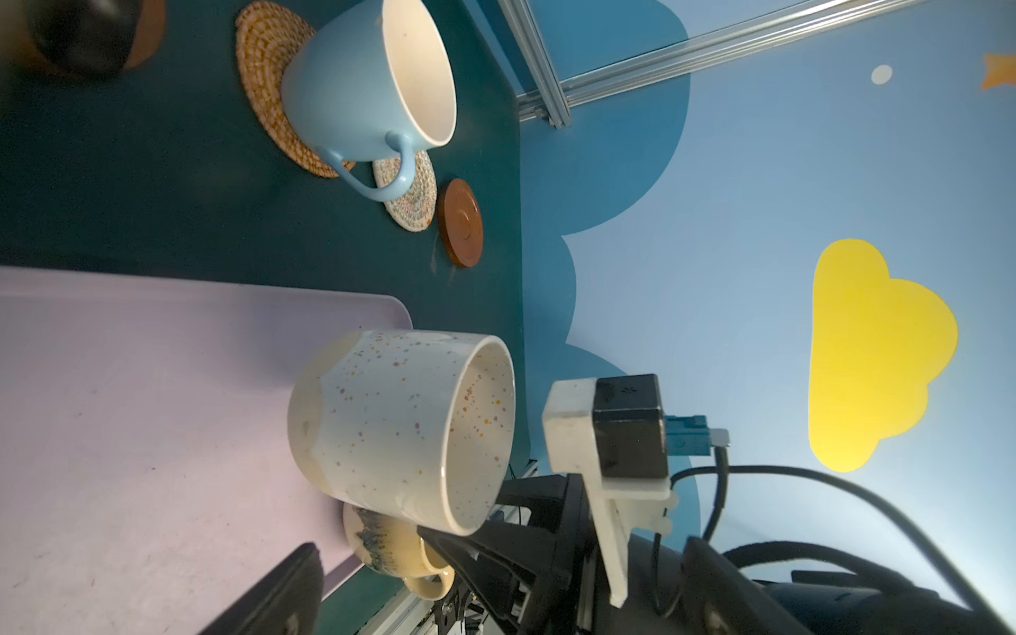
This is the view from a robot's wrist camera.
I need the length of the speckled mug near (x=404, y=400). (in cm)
Probably 11.4 centimeters.
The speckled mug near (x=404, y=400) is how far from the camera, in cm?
Approximately 14.5 centimeters.
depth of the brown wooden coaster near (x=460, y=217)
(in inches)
18.8 inches or so.
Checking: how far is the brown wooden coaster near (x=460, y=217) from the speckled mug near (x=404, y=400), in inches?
I'd say 15.0 inches.
